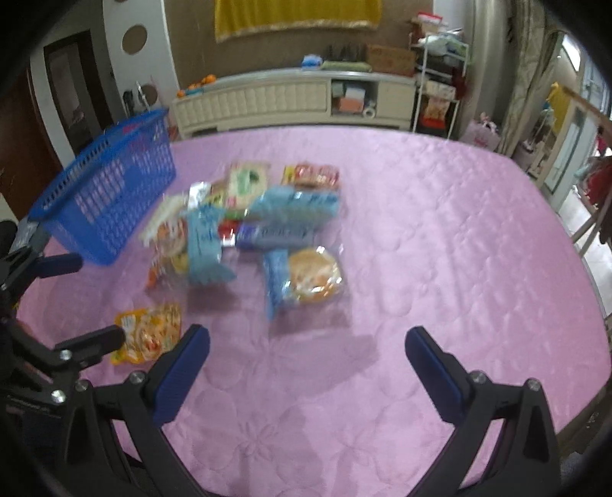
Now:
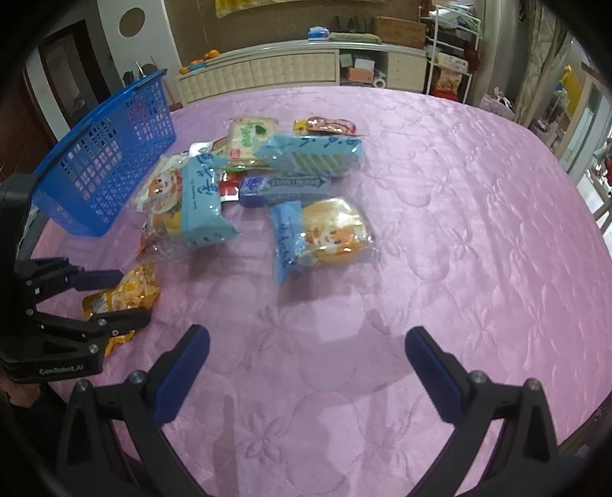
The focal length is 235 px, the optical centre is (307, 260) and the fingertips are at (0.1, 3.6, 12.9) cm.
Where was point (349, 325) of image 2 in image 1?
[326, 352]
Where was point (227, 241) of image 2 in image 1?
[227, 282]
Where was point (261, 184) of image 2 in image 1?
[255, 232]
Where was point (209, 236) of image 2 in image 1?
[212, 278]
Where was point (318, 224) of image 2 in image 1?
[301, 271]
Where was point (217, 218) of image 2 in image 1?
[219, 264]
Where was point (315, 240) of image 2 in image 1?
[298, 285]
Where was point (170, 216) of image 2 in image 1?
[178, 258]
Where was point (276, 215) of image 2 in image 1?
[267, 262]
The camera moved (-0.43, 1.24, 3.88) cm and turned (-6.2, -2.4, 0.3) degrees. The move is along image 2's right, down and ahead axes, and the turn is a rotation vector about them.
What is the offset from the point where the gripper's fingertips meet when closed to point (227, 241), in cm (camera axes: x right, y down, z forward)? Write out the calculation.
Same point in image 1: (227, 282)
Lens distortion: too large to triangulate
Depth by eye: about 18.2 cm
Right of the camera: about -6.4 cm
Down from the camera: about -1.5 cm
Offset = (right, down, depth) - fingertips = (-6.4, -1.5, 18.2) - (0.1, 3.6, 12.9) = (-6.5, -5.1, 5.3) cm
Between the fingers? no
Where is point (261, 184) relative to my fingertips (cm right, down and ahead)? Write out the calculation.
Same point in image 1: (255, 232)
Lens distortion: too large to triangulate
Depth by eye: about 18.9 cm
Right of the camera: about -3.8 cm
Down from the camera: about -6.4 cm
Offset = (right, down, depth) - fingertips = (-3.8, -6.4, 18.9) - (0.1, 3.6, 12.9) = (-3.9, -10.0, 6.0) cm
Between the fingers? no
